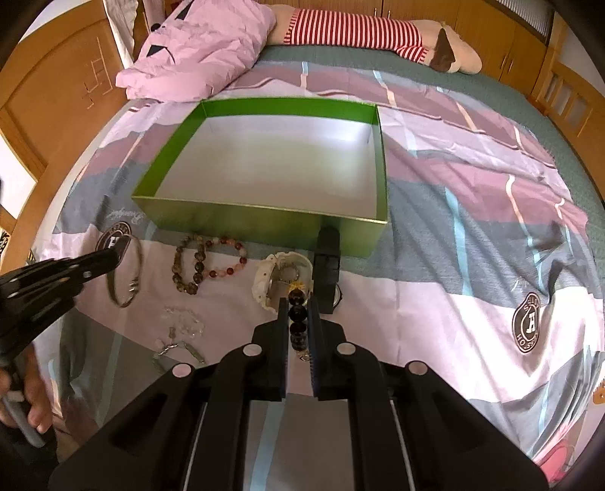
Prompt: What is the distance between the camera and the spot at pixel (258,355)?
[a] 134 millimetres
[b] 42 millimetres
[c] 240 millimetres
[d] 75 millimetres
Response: [d]

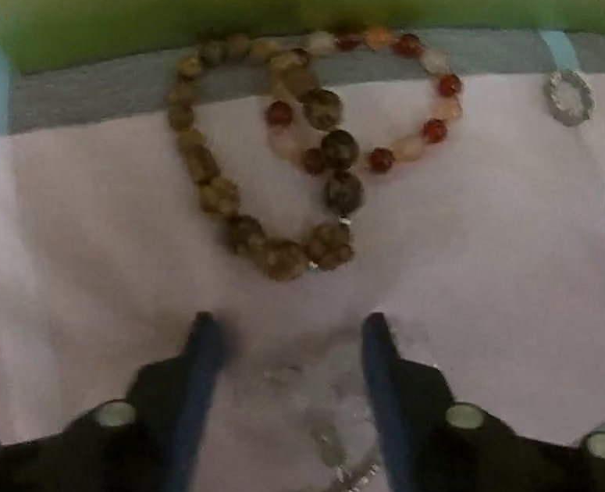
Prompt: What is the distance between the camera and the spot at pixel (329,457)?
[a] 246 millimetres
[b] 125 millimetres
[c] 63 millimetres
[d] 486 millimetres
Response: [b]

